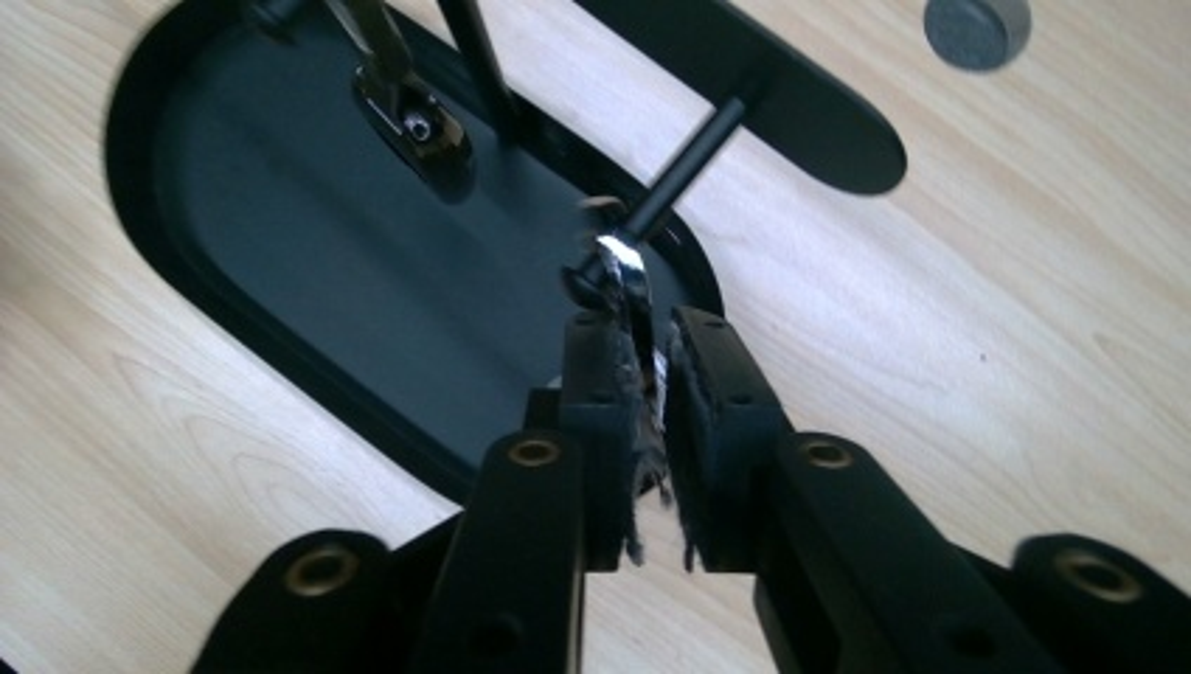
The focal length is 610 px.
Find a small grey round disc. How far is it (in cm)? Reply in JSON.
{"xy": [973, 32], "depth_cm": 28.5}
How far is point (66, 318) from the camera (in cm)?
29.0
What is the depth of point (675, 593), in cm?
27.5
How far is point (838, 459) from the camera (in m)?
0.072
